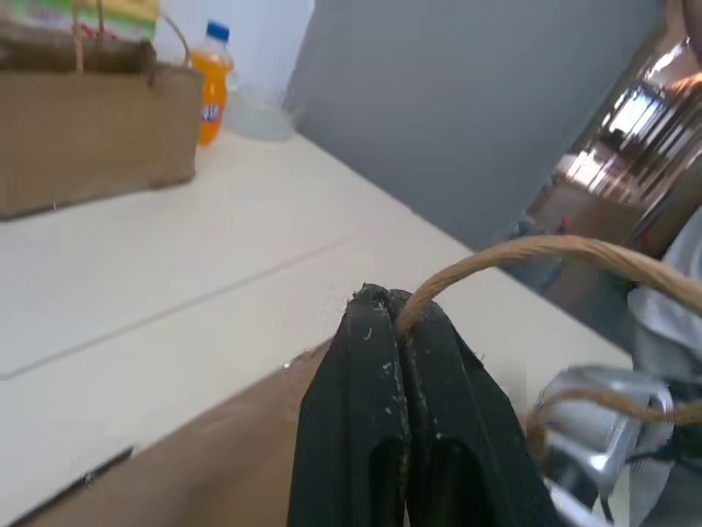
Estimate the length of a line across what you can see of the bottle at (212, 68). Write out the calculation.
Physical size ≈ 13.0 cm
Endpoints: (208, 24), (218, 128)
Size in the image = √((218 − 208)² + (128 − 24)²) = 104 px
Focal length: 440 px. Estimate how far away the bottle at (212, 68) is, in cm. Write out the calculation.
Depth = focal length × physical size ÷ size in the image = 440 × 13.0 ÷ 104 = 55.0 cm
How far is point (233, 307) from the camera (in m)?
0.376
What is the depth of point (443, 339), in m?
0.072
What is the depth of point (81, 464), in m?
0.232
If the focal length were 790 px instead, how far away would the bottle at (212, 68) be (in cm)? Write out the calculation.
Depth = focal length × physical size ÷ size in the image = 790 × 13.0 ÷ 104 = 98.8 cm
